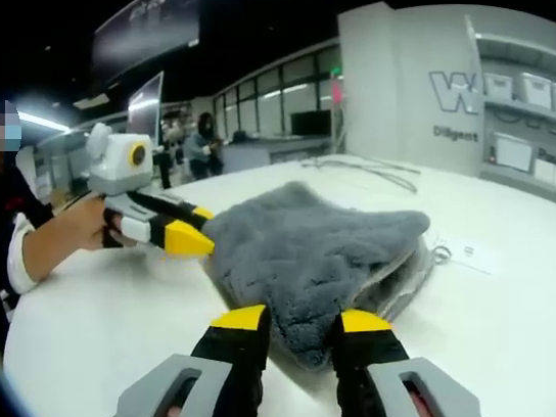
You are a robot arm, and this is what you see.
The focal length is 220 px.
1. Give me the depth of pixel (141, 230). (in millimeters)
Estimated at 163 mm.
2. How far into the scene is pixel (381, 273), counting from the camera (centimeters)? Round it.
11 cm from the camera.
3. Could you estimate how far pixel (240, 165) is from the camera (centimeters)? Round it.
253 cm, roughly.
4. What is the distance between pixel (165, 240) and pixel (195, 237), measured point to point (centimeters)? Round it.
~3 cm
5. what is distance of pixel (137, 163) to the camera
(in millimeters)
Looks like 205 mm.
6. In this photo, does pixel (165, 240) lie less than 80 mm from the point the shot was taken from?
nope
